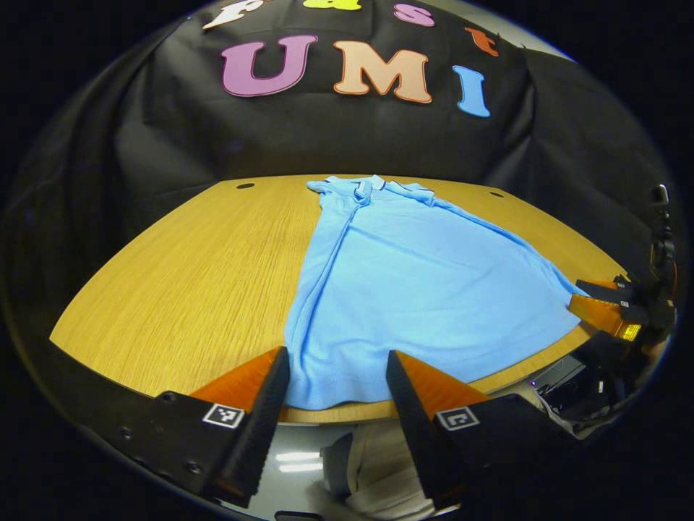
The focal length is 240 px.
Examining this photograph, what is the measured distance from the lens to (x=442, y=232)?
1.119ft

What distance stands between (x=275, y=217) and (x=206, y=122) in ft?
1.84

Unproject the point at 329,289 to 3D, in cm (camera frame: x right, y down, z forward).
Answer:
(-1.7, 3.1, 22.1)

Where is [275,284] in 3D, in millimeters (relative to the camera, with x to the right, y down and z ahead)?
(-74, 28, 232)

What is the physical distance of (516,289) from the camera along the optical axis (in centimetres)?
22.1

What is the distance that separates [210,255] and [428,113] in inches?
31.44

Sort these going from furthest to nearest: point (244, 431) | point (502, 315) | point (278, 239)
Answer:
point (278, 239)
point (502, 315)
point (244, 431)

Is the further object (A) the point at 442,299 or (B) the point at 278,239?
(B) the point at 278,239

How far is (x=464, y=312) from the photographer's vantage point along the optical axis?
19.3 cm

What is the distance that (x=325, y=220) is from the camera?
14.21 inches

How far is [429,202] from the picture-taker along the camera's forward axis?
454mm

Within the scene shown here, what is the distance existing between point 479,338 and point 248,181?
2.410ft

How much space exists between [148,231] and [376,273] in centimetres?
46.6

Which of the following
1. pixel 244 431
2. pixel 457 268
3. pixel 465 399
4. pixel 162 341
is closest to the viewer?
pixel 244 431

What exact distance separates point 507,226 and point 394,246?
0.995ft

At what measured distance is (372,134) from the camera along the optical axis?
0.65 meters

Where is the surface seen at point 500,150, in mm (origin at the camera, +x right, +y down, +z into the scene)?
(636, -521, 693)

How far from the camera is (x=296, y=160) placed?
678mm

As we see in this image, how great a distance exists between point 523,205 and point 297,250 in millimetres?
775

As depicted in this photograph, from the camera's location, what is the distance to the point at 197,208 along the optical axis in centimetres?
44.7

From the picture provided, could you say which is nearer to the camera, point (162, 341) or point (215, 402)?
point (215, 402)

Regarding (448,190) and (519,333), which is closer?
(519,333)

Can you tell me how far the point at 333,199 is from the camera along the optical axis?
43.8 cm
